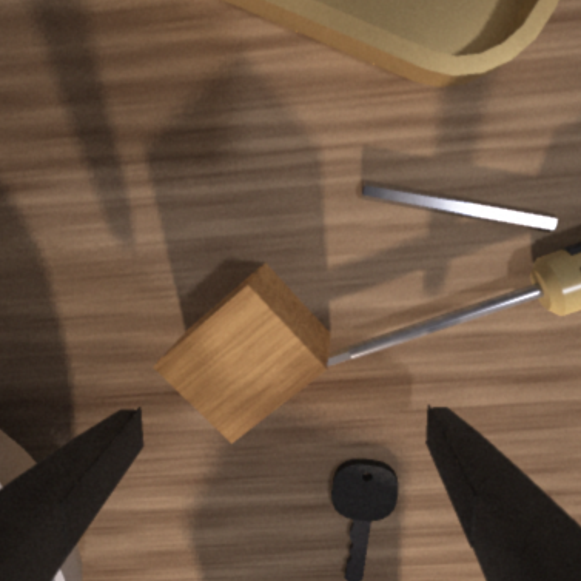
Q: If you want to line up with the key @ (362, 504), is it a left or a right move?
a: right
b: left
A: a
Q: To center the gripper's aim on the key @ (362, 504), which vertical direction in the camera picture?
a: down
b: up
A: a
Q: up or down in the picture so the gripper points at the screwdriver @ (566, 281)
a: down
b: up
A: b
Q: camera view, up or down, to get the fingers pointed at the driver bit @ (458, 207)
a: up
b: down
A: a
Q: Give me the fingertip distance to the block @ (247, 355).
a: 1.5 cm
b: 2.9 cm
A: b
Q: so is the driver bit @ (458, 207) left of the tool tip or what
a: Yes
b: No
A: b
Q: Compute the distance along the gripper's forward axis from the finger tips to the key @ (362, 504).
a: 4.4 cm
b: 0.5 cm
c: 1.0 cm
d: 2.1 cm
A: d
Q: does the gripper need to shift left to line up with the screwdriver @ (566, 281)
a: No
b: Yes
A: a
